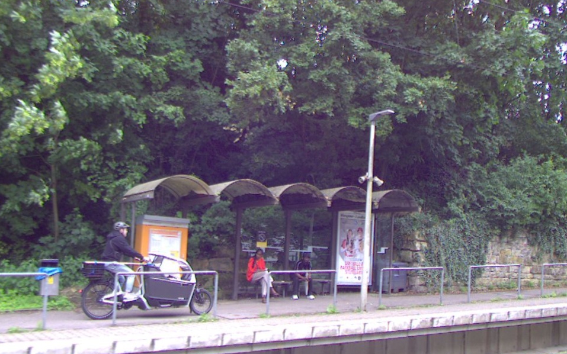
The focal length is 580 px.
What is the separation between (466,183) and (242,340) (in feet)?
39.8

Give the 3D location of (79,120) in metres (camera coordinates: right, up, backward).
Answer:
(-5.84, 1.54, -16.57)

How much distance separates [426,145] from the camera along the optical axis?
18187 mm

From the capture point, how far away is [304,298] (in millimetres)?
14048

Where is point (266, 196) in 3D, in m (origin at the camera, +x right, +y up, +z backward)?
(-0.39, -0.44, -13.43)

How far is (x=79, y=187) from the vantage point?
1477 centimetres

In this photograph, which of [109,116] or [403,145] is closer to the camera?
[109,116]

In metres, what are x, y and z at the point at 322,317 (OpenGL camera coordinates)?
(0.72, -2.55, -10.87)

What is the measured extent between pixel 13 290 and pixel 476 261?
43.5ft

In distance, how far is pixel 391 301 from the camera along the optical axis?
14.0 m

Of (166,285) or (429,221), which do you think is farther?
(429,221)

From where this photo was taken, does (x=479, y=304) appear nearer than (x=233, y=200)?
Yes

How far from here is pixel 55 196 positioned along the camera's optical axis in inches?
603

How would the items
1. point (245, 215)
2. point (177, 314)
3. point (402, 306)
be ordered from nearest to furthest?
point (177, 314) < point (402, 306) < point (245, 215)

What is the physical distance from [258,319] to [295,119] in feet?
26.5

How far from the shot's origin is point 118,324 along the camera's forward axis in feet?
32.0

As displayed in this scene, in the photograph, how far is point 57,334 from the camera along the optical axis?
27.7 ft

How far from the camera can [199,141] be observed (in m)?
18.4

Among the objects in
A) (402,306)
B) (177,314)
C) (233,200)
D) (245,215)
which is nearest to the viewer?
(177,314)

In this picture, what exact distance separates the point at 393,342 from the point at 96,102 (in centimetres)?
832

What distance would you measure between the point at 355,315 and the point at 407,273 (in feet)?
20.6

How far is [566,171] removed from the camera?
70.2ft

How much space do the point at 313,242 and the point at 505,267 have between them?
22.4 feet
